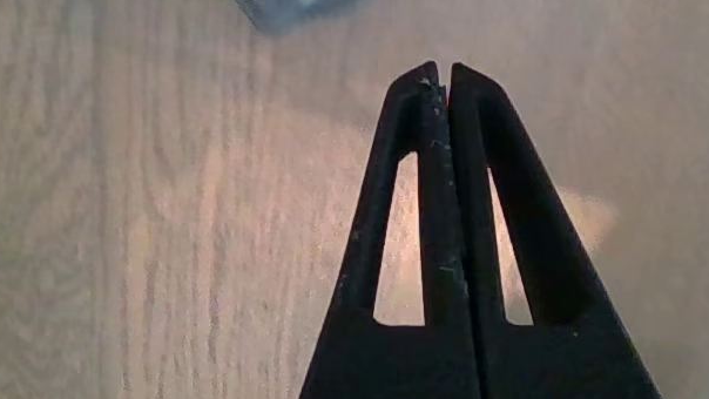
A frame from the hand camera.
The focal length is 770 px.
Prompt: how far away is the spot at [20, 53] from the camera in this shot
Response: 38.8 centimetres

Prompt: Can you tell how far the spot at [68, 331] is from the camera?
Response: 48.6 centimetres

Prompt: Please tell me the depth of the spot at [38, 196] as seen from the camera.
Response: 43.5 centimetres

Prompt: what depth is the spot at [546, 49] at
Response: 39.0 centimetres

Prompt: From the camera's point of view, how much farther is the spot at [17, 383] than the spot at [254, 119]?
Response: 9.6 centimetres

